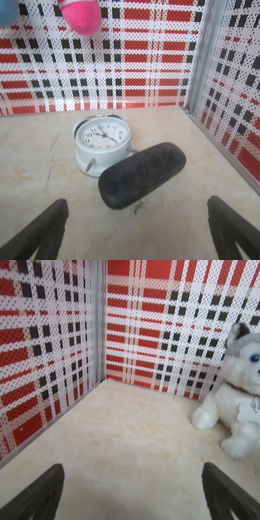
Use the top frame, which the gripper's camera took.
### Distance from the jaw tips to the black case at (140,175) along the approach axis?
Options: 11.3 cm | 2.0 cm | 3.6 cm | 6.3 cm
11.3 cm

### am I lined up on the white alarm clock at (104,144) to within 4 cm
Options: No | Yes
No

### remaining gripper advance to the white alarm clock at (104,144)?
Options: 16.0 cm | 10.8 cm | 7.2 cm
16.0 cm

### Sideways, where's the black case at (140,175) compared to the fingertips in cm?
right by 0.6 cm

